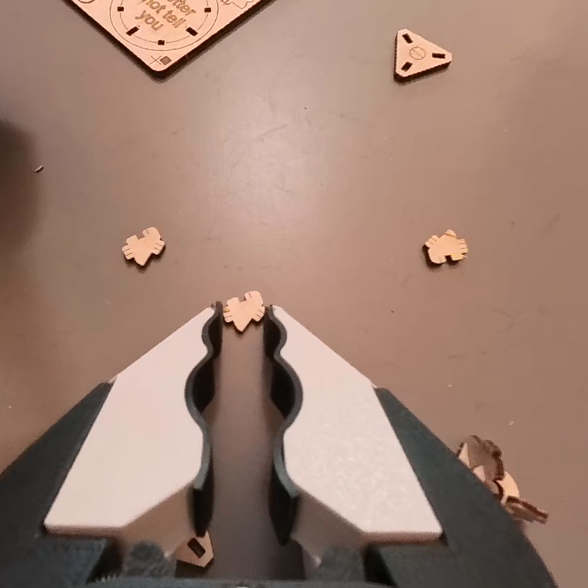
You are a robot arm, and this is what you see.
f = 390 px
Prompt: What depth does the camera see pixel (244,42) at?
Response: 0.209 m

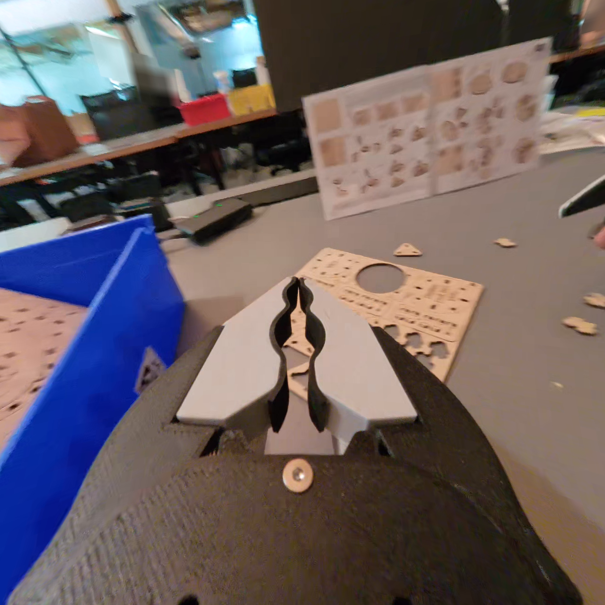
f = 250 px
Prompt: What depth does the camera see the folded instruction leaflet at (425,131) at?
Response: 0.376 m

